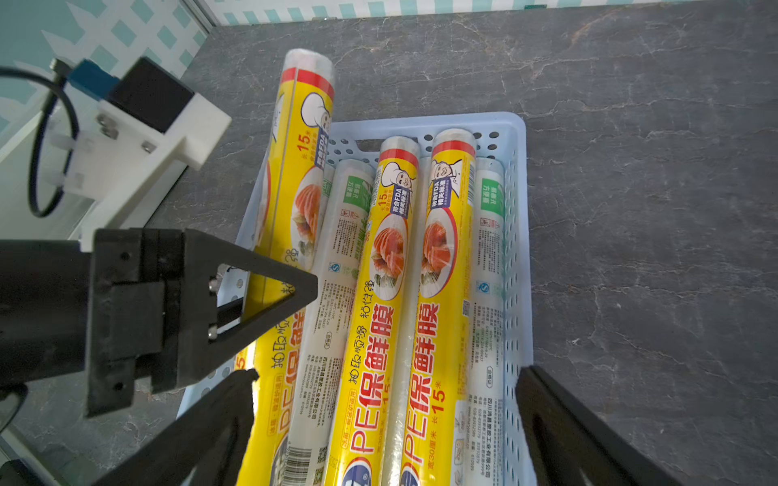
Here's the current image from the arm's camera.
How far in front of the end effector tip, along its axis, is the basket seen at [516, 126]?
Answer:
The basket seen at [516, 126] is 18.5 cm ahead.
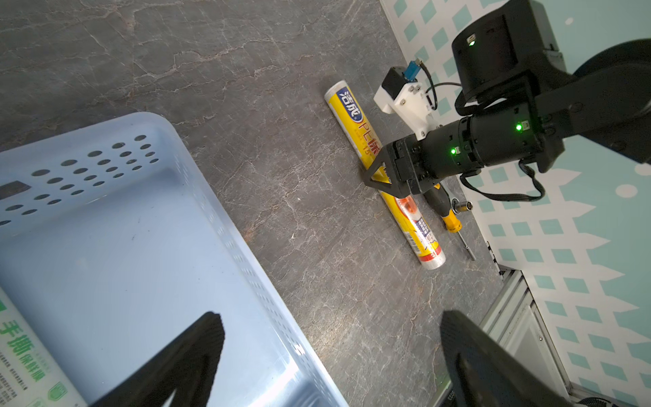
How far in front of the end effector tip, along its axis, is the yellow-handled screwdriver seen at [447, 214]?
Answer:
The yellow-handled screwdriver seen at [447, 214] is 28.7 cm ahead.
